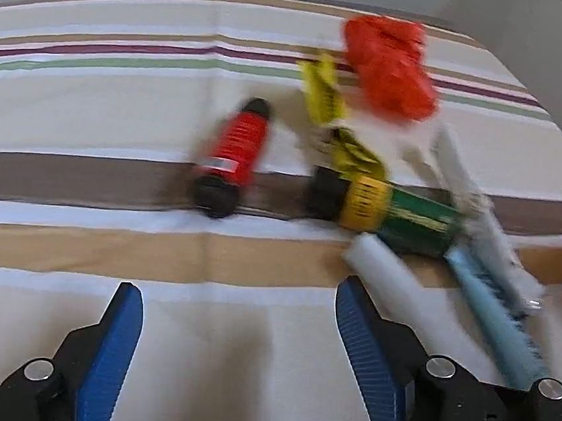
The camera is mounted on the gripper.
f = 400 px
the red bottle seen at [223, 173] z-depth: 157 mm
farther target (the red bag seen at [384, 49], the light blue tube seen at [519, 360]): The red bag
breadth of the red bottle seen at [223, 173]: 19 mm
range the red bottle seen at [223, 173] to the red bag seen at [384, 49]: 147 mm
